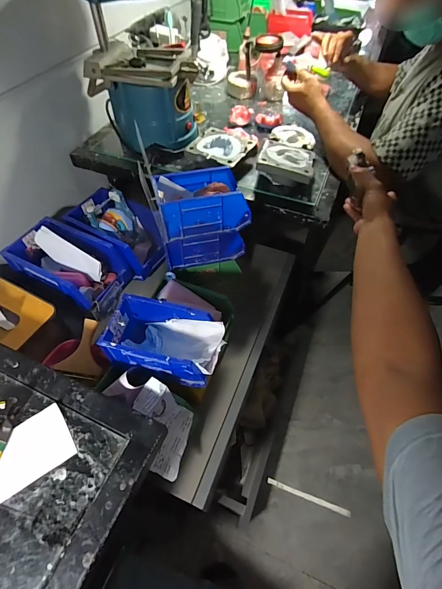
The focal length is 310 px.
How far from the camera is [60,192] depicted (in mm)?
796

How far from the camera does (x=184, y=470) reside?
1.694ft

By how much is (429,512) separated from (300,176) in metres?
0.553

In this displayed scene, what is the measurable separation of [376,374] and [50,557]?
414 mm

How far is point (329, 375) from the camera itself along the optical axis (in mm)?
1174

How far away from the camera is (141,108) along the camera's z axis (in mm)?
670

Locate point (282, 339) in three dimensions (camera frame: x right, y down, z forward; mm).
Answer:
(224, 166, 1114)

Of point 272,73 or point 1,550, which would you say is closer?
point 1,550

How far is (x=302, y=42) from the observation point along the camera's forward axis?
43.30 inches

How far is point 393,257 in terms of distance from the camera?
47.4cm

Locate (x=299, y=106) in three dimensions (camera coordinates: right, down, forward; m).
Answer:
(0.188, -0.449, 0.744)

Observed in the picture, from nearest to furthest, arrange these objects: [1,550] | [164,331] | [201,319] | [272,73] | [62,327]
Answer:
1. [1,550]
2. [201,319]
3. [164,331]
4. [62,327]
5. [272,73]

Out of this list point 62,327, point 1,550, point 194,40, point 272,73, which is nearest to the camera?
point 1,550

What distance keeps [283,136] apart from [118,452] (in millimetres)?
722

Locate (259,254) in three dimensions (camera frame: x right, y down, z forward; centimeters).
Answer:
(9.8, -10.2, 79.0)

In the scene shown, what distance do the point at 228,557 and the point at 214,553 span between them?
0.138 ft

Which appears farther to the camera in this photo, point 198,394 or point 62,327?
point 62,327

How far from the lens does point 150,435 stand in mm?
396

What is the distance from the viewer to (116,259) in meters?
0.686

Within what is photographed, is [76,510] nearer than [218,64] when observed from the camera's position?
Yes

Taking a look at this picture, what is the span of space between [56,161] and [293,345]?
915mm

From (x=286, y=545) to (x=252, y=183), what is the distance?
3.345ft

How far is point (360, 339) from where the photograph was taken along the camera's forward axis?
0.418 metres
